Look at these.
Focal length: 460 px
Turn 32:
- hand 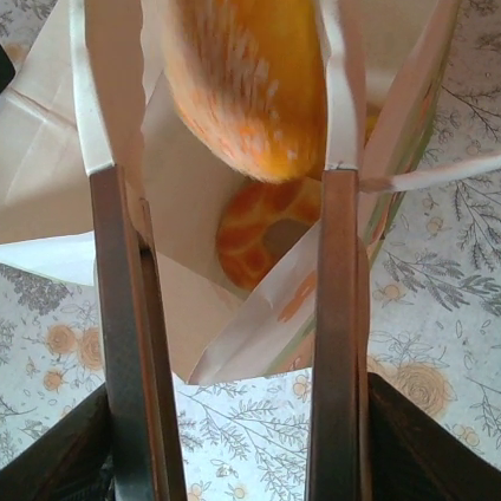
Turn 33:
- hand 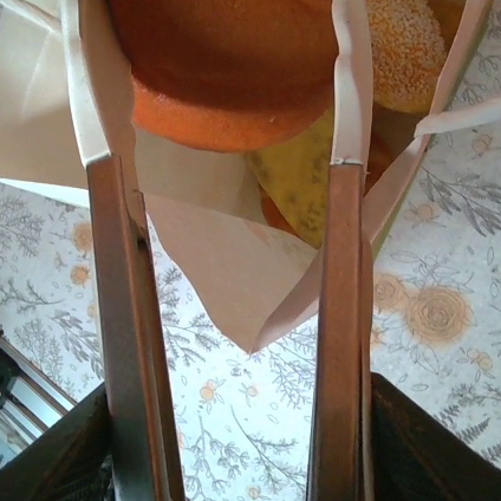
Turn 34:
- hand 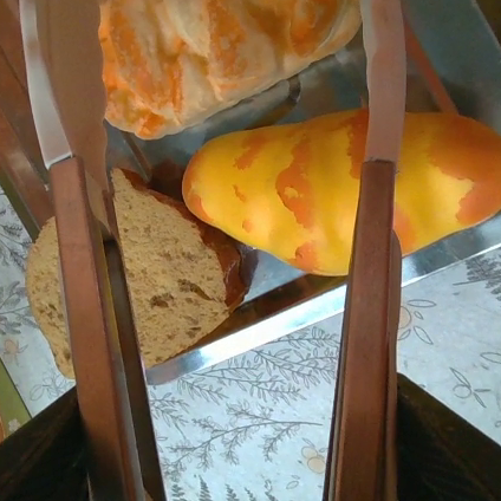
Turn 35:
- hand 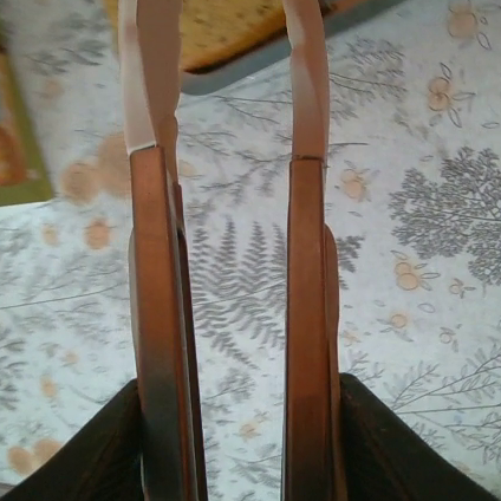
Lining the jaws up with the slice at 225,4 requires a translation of 0.6 cm to the left and 7.6 cm up.
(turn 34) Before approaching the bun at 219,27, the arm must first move 0.7 cm to the left and 6.7 cm up.
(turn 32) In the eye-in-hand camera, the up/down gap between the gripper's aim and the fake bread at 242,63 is 5.9 cm up.
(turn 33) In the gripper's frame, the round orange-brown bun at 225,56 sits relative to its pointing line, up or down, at 6.1 cm up.
